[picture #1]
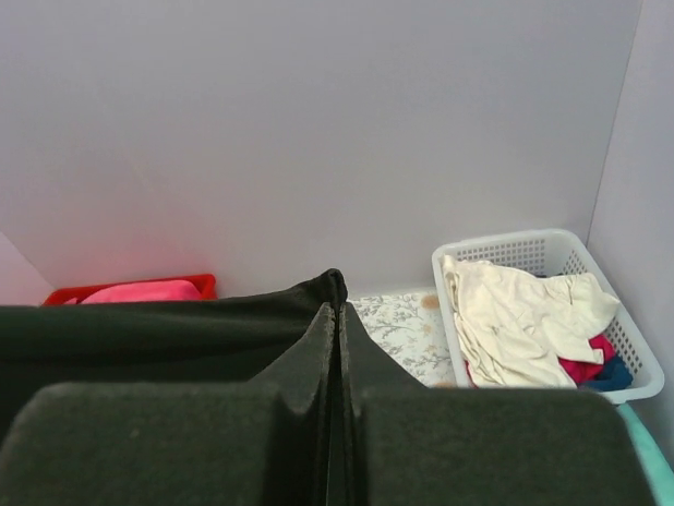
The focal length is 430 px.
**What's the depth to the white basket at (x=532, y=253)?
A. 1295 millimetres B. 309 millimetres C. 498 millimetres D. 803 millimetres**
D.

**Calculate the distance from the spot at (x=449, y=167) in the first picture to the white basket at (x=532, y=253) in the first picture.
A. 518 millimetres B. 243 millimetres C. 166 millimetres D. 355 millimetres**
B.

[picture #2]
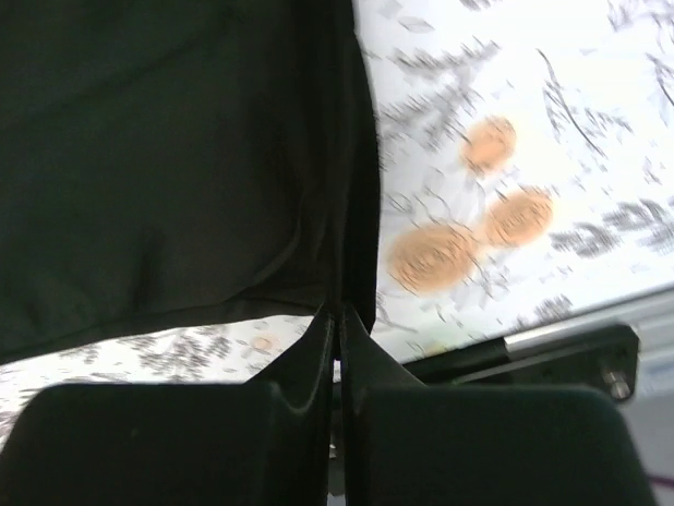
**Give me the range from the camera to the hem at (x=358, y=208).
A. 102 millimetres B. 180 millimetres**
B.

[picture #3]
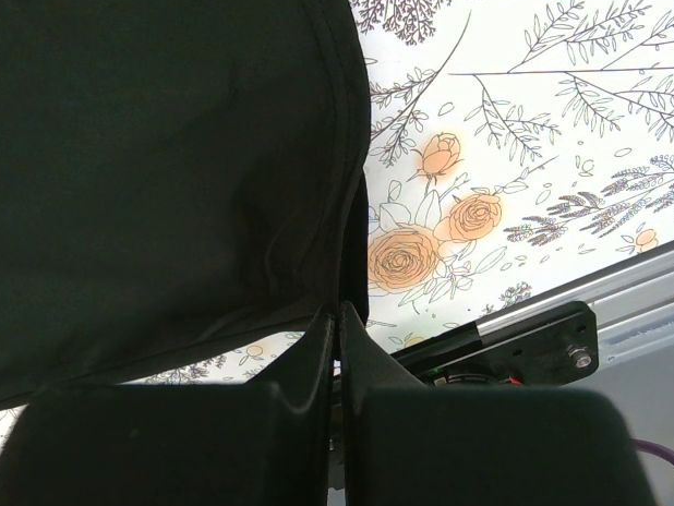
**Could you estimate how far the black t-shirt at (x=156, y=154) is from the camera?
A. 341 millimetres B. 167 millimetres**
B.

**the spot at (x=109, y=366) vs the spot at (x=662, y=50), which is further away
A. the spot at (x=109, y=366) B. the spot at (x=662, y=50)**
A.

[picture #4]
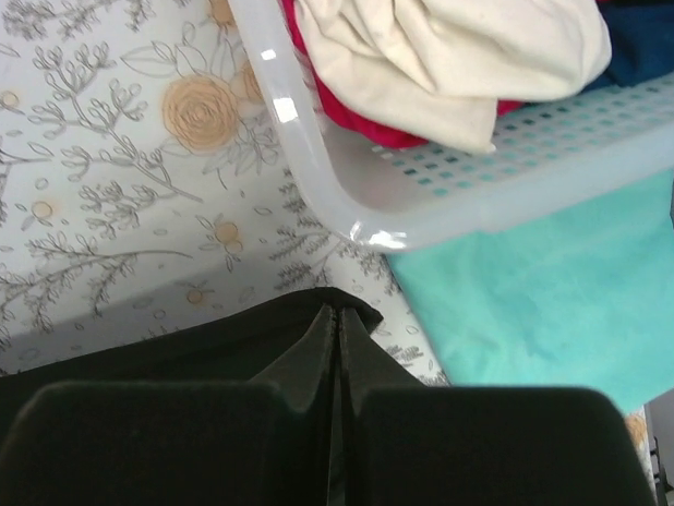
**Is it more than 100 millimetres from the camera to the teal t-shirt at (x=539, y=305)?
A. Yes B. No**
A.

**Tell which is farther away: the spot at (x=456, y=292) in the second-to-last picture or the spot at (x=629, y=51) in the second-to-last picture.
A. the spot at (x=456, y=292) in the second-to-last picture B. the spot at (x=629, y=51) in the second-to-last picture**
A.

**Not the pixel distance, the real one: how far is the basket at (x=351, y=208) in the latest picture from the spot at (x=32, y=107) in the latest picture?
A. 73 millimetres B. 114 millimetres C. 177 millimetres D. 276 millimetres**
C.

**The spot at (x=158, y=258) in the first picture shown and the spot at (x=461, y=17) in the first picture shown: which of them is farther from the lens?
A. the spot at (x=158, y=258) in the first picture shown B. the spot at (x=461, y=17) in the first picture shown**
A.

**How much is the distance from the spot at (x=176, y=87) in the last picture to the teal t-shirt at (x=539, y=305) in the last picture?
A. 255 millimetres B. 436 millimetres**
A.

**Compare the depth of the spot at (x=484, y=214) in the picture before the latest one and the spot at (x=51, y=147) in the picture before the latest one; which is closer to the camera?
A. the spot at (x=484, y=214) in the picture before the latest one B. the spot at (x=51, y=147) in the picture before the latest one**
B.

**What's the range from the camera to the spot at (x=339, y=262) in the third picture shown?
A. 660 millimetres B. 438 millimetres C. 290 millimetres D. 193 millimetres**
D.

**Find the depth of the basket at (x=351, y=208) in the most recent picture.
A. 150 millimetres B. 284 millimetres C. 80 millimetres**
A.

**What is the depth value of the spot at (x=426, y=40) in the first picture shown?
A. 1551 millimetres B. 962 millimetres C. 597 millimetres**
C.

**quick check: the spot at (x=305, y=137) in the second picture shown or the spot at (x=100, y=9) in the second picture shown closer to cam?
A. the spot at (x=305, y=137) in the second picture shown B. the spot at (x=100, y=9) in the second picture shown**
B.

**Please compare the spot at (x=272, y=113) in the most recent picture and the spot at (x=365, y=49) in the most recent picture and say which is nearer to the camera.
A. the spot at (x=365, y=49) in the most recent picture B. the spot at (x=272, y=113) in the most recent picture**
B.

